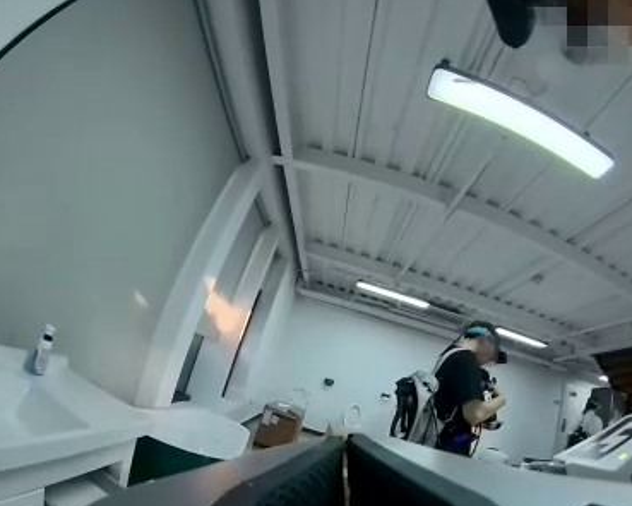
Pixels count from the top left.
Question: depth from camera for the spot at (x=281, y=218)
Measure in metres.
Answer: about 2.942 metres

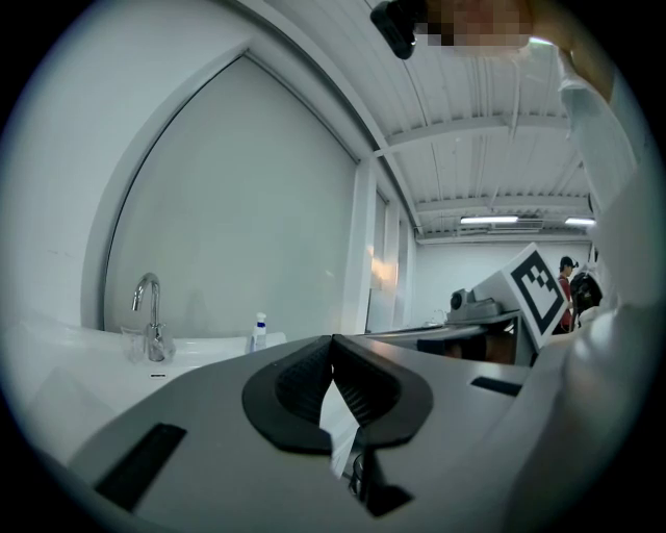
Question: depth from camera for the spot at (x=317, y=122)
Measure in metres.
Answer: about 1.107 metres

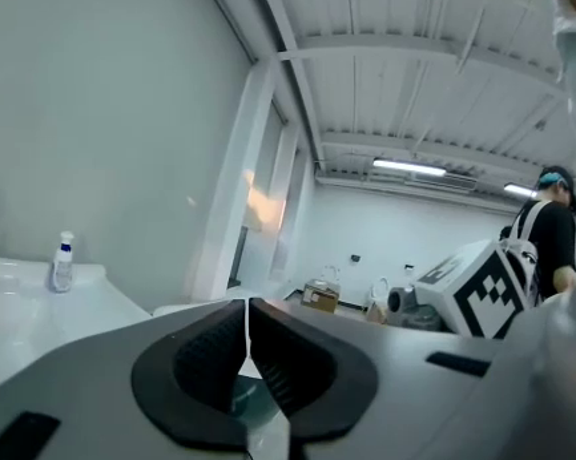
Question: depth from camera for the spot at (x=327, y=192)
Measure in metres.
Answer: about 4.003 metres

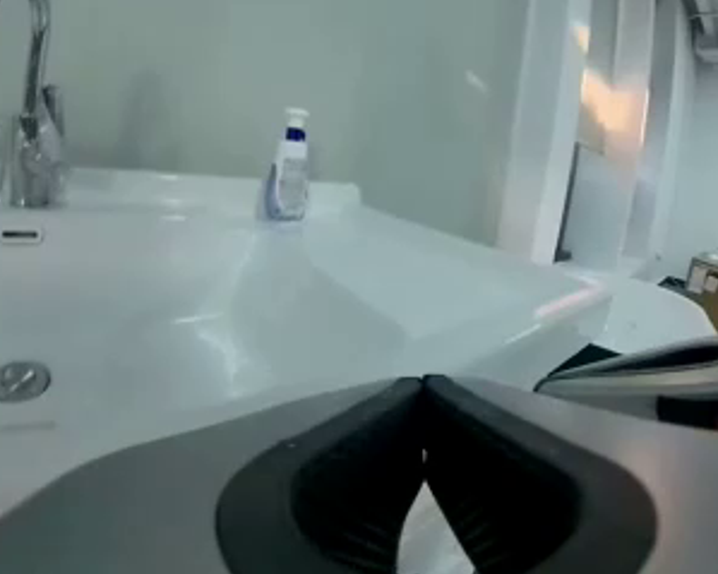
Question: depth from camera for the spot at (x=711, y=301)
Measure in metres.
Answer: about 1.690 metres

